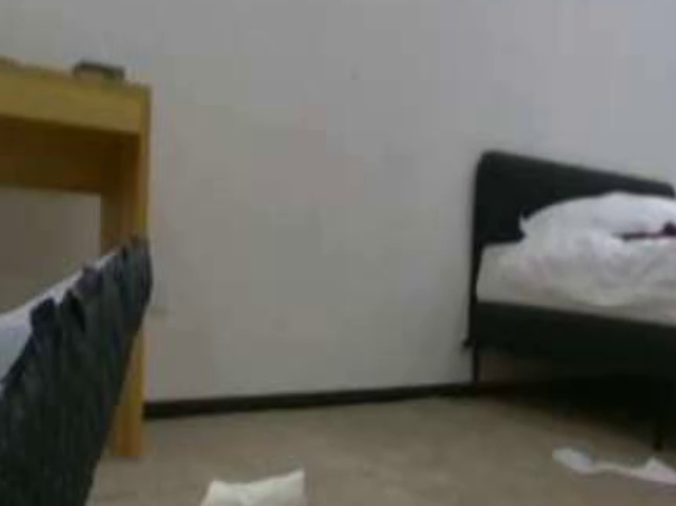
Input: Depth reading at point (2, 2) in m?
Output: 2.38
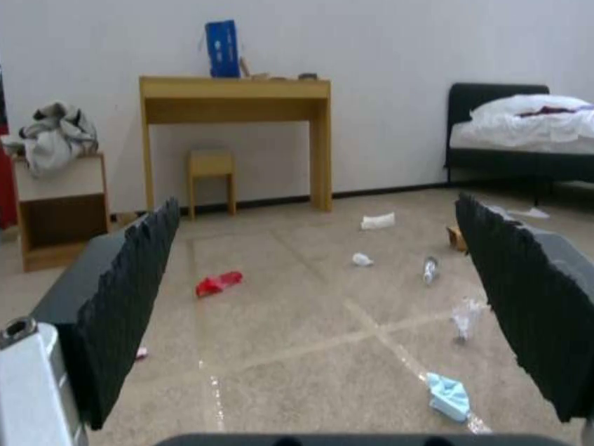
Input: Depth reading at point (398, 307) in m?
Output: 1.27
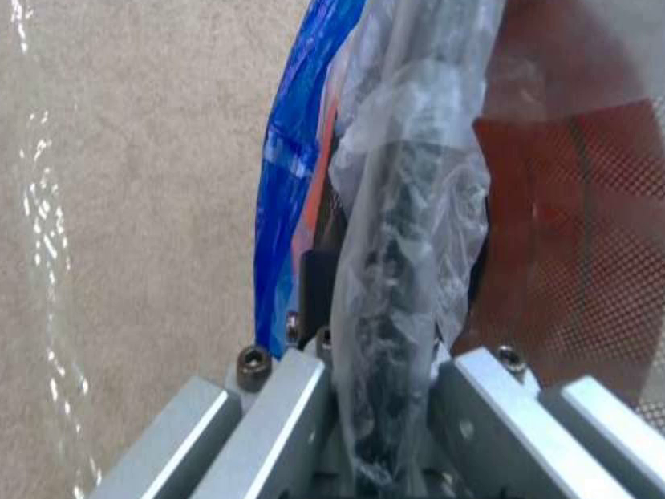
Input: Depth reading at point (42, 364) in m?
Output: 0.37
